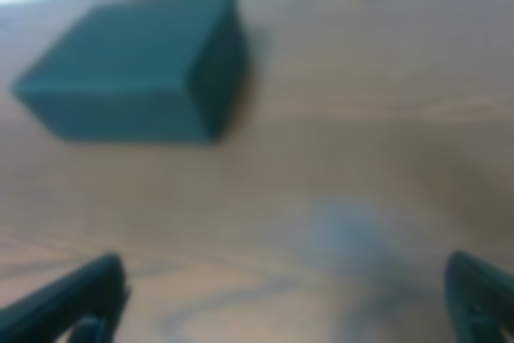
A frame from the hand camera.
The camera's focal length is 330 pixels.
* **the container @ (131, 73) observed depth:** 12.2 inches
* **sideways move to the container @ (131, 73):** left by 5.6 inches
